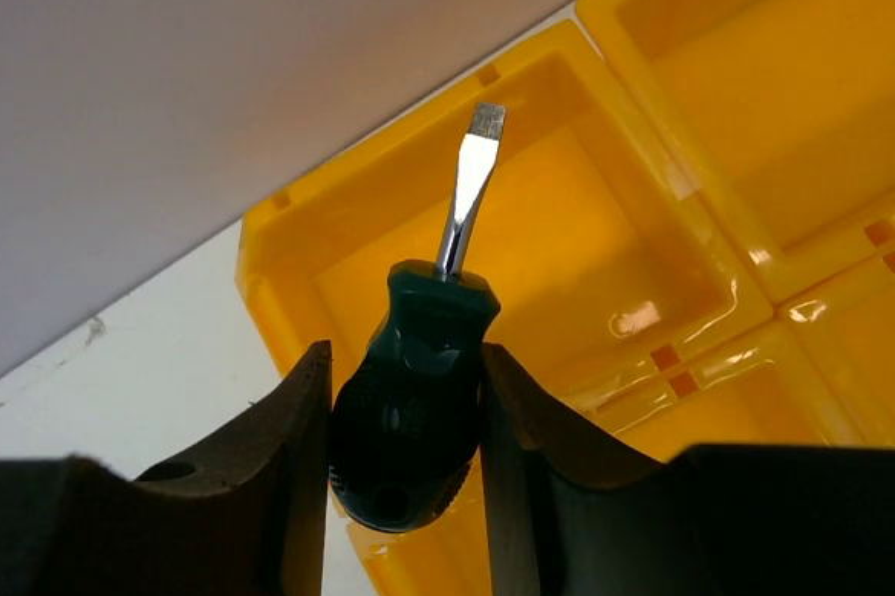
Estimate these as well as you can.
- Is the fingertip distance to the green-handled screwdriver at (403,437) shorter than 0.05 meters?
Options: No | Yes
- Yes
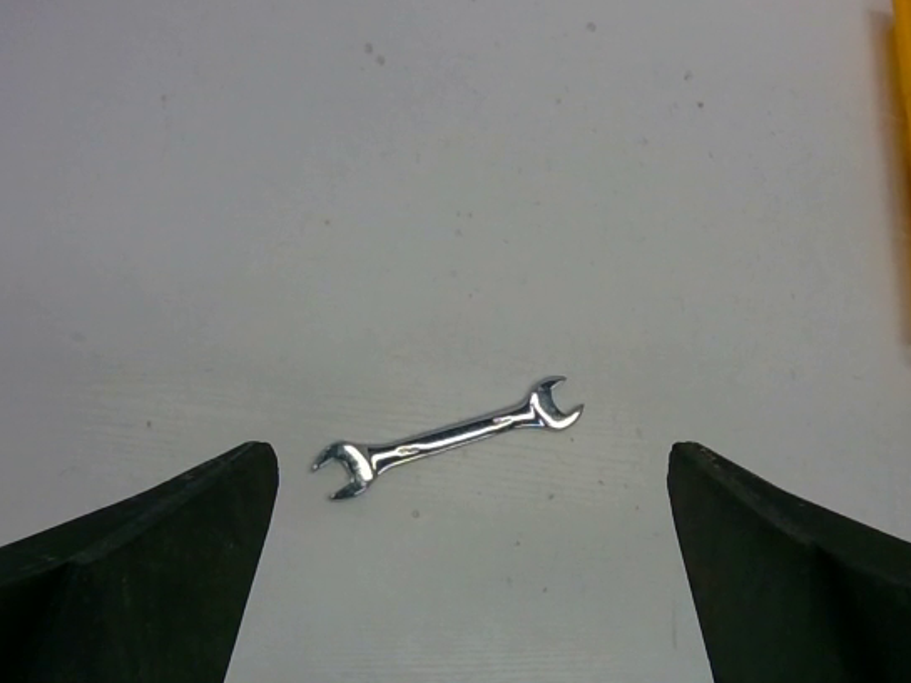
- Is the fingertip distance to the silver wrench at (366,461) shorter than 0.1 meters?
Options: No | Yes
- No
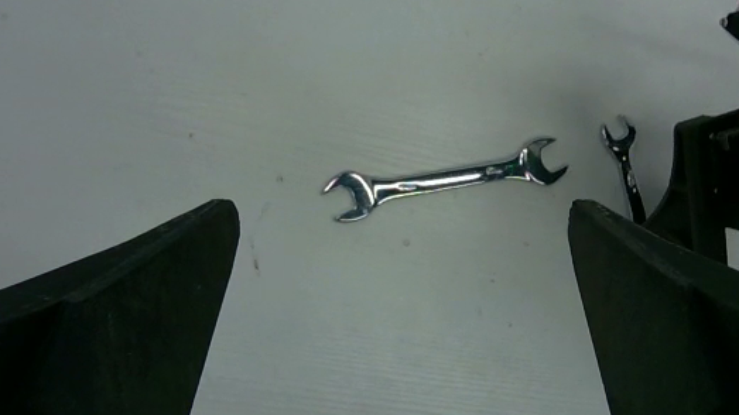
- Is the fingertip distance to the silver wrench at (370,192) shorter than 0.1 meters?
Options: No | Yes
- No
